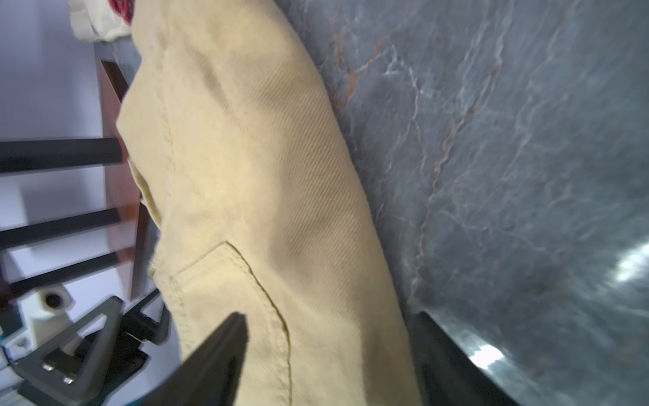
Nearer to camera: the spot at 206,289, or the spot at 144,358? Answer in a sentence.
Between the spot at 206,289 and the spot at 144,358, the one that comes first in depth is the spot at 206,289.
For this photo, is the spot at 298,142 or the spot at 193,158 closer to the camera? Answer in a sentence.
The nearer to the camera, of the spot at 298,142 and the spot at 193,158, is the spot at 298,142.
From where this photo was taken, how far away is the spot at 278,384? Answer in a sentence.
The picture puts the spot at 278,384 at a depth of 14.6 cm.
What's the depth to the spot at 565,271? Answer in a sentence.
The spot at 565,271 lies at roughly 7.2 cm from the camera.
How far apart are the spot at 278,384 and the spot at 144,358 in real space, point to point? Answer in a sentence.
The spot at 278,384 and the spot at 144,358 are 22.6 cm apart.
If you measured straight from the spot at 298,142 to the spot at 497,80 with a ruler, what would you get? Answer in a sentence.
The direct distance between the spot at 298,142 and the spot at 497,80 works out to 7.3 cm.
